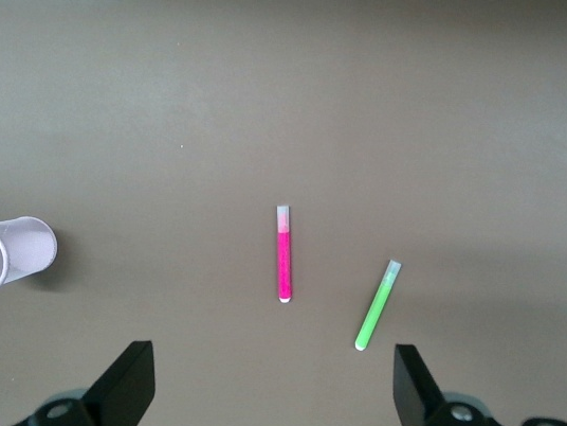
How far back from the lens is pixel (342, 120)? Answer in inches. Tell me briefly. Pixel (342, 120) sits 21.1 in from the camera.
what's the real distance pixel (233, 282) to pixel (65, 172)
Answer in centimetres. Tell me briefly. The distance from pixel (233, 282) to pixel (65, 172) is 28.6 cm.
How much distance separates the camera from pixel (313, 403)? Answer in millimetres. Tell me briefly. Measured from the camera, pixel (313, 403) is 587 mm away.
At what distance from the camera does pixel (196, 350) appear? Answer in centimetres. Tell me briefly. Relative to the camera, pixel (196, 350) sits at a depth of 59.9 cm.
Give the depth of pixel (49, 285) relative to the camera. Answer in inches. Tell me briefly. From where the picture was taken, pixel (49, 285) is about 24.2 in away.
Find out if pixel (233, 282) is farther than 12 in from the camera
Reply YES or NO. YES
